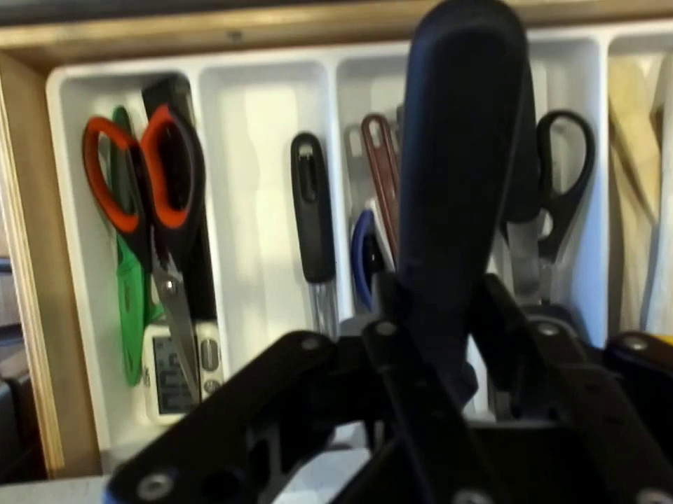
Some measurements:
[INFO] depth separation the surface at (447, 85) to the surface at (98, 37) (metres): 0.192
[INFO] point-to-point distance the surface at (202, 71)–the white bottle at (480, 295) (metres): Not found.
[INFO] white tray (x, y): (254, 210)
